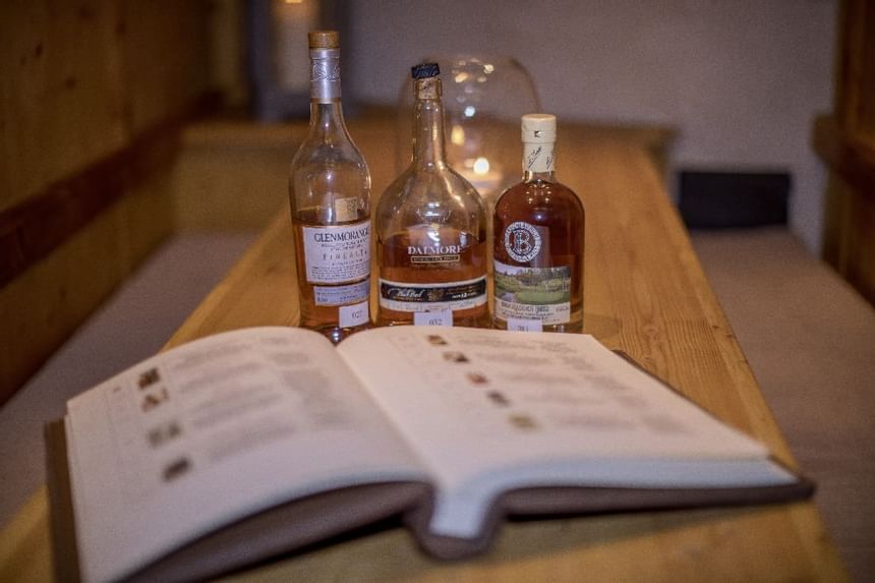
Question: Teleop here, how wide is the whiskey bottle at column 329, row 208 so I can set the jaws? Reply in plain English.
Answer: In reality, the whiskey bottle at column 329, row 208 is 0.07 meters wide.

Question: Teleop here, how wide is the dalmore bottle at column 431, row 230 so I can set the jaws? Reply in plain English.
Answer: In reality, the dalmore bottle at column 431, row 230 is 0.10 meters wide.

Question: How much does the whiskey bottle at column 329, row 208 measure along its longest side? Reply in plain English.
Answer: Physically, the whiskey bottle at column 329, row 208 is about 0.29 meters in length.

